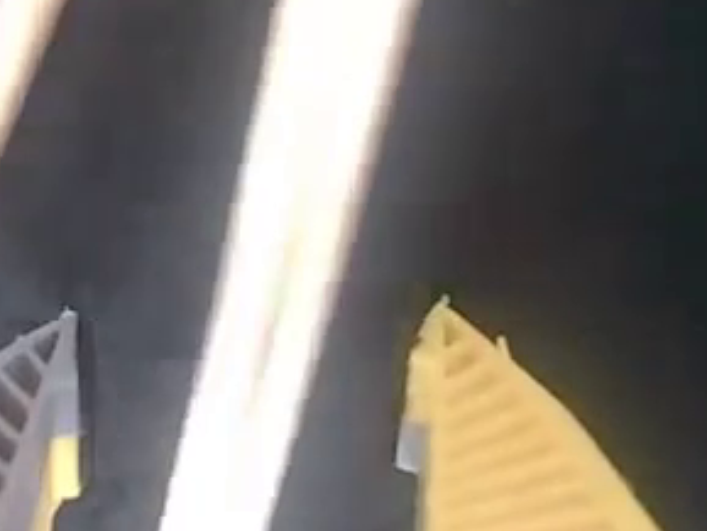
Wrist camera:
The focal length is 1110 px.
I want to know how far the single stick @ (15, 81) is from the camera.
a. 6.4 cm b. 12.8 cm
b.

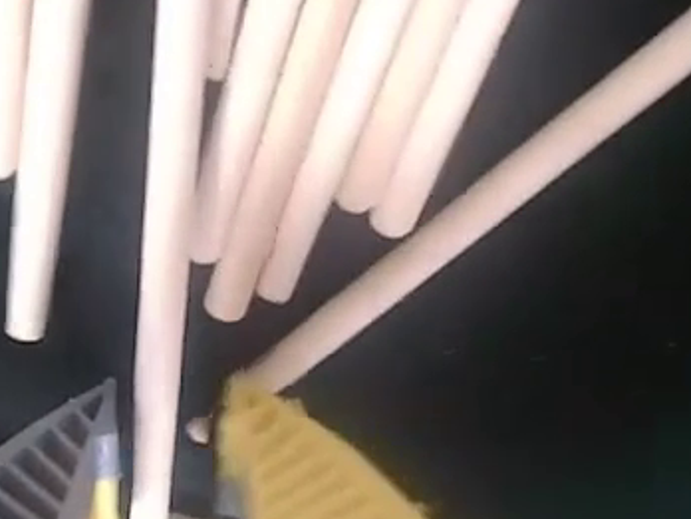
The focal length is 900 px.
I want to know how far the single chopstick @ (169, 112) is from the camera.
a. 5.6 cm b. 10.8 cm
b.

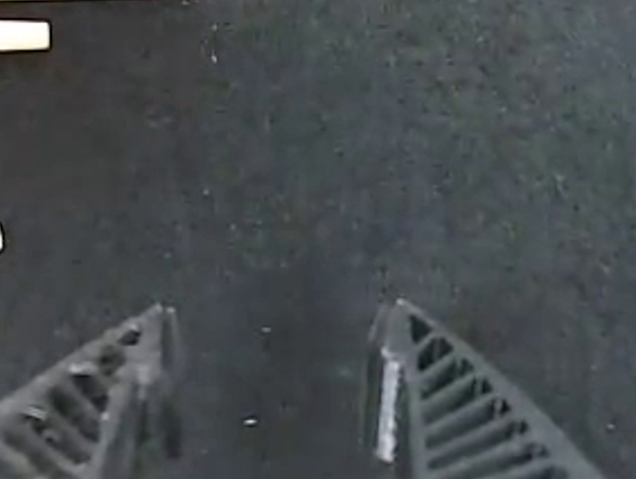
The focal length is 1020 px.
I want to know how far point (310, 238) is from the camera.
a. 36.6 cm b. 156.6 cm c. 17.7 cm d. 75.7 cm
c.

